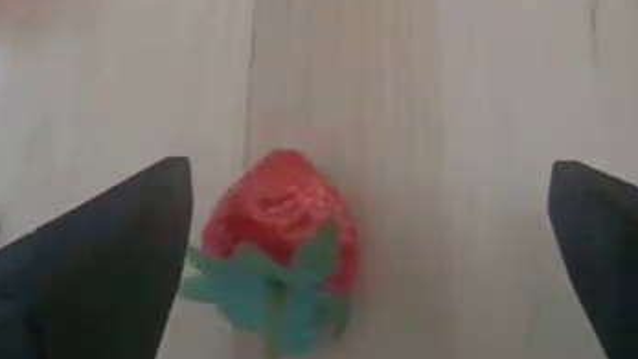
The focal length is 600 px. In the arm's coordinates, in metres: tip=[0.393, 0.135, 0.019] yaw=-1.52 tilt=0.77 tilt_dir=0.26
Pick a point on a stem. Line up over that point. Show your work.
Stem: pixel (276, 291)
Going straight down, the gripper lands at: (385, 229)
Error right in the image ≈ -0.019 m
Error up in the image ≈ -0.015 m
Image right, in the arm's axes = (cos(yaw), sin(yaw)) = (cos(-1.52), sin(-1.52)) = (0.051, -0.999)
Image up, in the arm's axes = (-sin(yaw), cos(yaw)) = (0.999, 0.051)
Move = error right × image right + error up × image up = -0.019 × (0.051, -0.999) + (-0.015) × (0.999, 0.051) = (-0.016, 0.018) m
New position = tip + move = (0.393, 0.135) + (-0.016, 0.018) = (0.377, 0.153) m
Length of the move = √((-0.016)² + 0.018²) = 0.024 m
Already lined up (within 0.02 m)? 0.024 ≥ 0.02, so no
